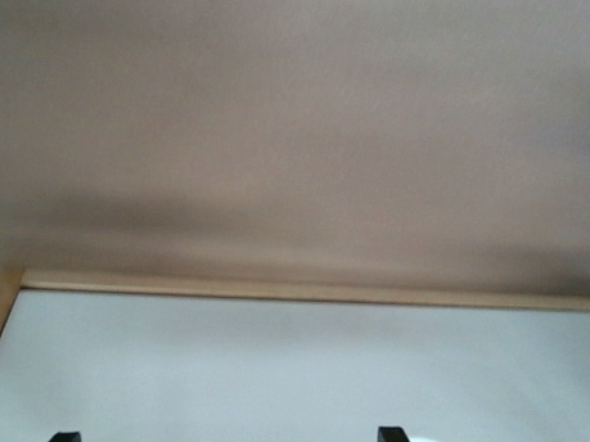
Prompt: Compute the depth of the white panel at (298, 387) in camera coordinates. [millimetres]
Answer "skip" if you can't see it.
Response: 206 mm

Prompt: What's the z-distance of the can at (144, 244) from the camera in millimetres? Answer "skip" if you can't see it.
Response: skip

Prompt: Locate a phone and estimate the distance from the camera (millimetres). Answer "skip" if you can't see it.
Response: skip

